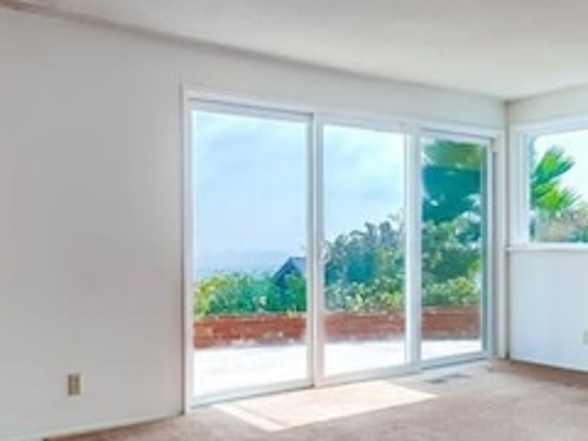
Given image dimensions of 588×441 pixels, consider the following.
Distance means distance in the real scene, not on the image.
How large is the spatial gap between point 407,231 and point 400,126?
83cm

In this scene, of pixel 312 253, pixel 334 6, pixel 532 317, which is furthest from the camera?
pixel 532 317

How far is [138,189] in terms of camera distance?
4290 millimetres

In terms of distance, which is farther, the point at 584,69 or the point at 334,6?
the point at 584,69

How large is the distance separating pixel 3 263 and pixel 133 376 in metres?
0.97

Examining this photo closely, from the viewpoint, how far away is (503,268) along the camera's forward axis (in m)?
6.24

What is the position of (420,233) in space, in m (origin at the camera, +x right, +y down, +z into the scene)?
(1.02, 0.11, 5.70)

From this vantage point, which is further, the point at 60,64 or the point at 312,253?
the point at 312,253

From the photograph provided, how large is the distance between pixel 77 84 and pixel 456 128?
3127 millimetres

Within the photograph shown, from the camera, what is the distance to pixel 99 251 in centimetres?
416

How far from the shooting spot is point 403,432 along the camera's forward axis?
3938 mm

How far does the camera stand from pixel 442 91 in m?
5.85

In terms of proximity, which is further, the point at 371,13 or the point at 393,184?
the point at 393,184

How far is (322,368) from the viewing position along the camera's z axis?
5150 mm

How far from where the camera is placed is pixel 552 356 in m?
5.83

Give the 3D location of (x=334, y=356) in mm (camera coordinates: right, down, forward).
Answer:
(313, 992, 5234)

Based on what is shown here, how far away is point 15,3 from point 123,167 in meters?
0.99

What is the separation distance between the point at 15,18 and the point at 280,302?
2.32 meters

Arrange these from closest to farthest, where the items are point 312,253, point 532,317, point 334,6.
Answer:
point 334,6 < point 312,253 < point 532,317

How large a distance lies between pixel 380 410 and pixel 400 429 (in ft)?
1.52

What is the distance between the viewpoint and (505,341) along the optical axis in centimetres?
624

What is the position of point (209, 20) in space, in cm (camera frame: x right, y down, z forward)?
(-45, -109, 409)

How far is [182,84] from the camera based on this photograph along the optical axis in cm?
449
